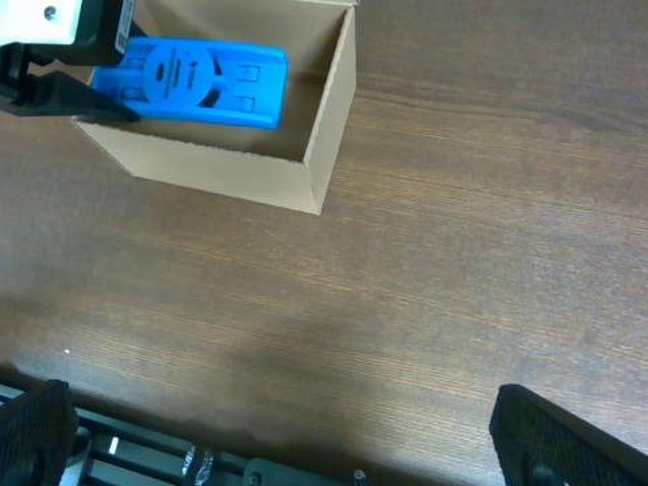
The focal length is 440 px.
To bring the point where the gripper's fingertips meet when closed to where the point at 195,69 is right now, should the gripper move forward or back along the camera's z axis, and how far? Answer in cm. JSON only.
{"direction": "forward", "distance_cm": 20.7}

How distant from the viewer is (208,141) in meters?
0.42

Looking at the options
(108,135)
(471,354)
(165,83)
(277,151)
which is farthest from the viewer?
(277,151)

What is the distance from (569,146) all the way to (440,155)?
0.11 meters

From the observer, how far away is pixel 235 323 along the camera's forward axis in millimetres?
373

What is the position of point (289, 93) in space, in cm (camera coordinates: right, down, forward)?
(-3.5, -14.7, 42.9)

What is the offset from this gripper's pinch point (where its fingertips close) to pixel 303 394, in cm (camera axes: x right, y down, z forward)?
(-0.9, 8.8, 25.9)

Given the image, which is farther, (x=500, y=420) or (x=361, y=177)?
(x=361, y=177)

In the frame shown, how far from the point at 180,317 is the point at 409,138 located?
26.2 cm

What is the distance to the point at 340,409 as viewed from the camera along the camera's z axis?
1.146 feet

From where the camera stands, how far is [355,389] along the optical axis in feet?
1.16

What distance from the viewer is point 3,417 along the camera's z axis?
0.225ft

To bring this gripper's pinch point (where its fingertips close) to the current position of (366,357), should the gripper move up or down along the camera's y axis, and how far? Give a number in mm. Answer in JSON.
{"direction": "down", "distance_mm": 58}

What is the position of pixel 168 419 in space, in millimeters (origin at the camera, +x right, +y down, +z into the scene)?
(-131, 148, 356)

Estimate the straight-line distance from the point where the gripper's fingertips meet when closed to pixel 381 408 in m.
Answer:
0.28

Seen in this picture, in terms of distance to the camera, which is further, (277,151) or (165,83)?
(277,151)

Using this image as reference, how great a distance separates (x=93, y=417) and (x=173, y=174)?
8.52 inches

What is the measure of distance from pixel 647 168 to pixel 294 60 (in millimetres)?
311

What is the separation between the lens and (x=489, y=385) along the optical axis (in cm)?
34.6

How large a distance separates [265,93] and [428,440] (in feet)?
0.94

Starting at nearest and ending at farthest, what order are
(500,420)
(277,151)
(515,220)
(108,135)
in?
(500,420), (108,135), (515,220), (277,151)

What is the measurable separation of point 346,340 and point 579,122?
27.7 centimetres

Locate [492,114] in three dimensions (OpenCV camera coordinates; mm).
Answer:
(150, -116, 406)

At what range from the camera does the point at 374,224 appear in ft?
1.27

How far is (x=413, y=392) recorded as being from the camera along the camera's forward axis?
0.35 meters

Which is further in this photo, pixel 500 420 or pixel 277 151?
pixel 277 151

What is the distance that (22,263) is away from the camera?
1.327 ft
